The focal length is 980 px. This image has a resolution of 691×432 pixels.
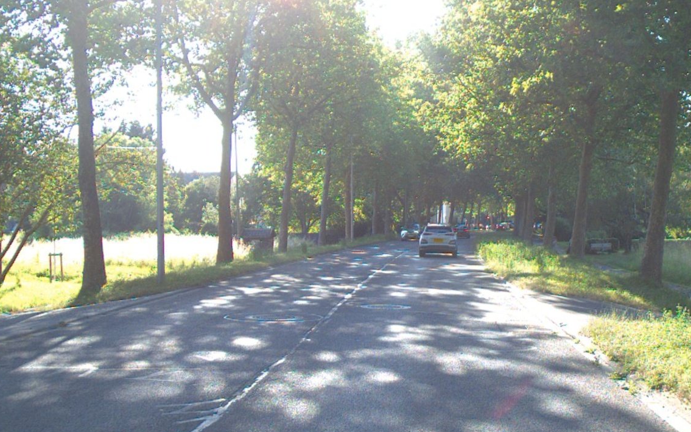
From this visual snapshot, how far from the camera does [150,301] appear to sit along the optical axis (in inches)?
769

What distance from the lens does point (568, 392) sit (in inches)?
358

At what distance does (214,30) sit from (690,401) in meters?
26.5

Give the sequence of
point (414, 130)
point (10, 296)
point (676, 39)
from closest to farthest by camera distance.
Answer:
point (676, 39), point (10, 296), point (414, 130)

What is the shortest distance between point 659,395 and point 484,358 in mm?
2840

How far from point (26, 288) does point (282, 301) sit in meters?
23.5

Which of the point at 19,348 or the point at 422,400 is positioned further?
the point at 19,348

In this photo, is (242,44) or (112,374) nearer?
(112,374)

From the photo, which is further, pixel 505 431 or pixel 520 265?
pixel 520 265

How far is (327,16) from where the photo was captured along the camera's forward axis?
34.6 m

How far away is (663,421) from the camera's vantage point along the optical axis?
7.65 m

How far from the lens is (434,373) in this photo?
10229mm

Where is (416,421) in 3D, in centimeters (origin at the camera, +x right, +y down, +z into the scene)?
(56, 155, 773)

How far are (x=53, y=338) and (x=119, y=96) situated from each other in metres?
20.1

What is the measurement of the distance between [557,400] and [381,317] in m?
7.87

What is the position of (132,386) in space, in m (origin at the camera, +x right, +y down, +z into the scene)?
(-1.98, 1.52, 9.43)

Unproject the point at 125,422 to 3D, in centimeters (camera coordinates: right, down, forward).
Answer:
(-169, 151, 775)

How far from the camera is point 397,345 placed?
41.5 ft

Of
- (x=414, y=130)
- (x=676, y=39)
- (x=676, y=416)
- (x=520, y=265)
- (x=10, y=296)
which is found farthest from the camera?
(x=414, y=130)

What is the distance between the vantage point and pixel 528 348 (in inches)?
488

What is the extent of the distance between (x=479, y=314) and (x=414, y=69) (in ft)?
81.2

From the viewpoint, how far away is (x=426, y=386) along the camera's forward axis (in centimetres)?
943

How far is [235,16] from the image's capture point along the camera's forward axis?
3571 cm
